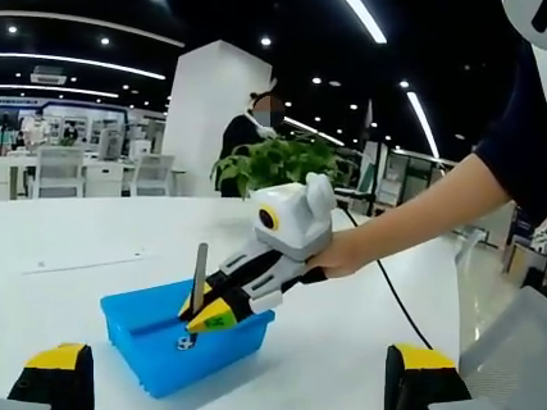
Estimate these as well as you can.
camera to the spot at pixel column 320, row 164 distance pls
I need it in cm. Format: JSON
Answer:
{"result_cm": 78.0}
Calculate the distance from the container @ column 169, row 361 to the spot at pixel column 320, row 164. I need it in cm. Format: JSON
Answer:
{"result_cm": 68.5}
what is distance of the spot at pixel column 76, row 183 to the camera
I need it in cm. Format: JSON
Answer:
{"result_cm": 191.3}
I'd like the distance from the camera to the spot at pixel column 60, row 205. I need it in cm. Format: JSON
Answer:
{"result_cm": 69.1}
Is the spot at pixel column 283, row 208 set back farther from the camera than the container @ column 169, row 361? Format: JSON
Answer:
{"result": true}
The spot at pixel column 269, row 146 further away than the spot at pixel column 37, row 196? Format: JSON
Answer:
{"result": false}
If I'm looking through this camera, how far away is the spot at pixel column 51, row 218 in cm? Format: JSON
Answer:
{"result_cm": 55.6}
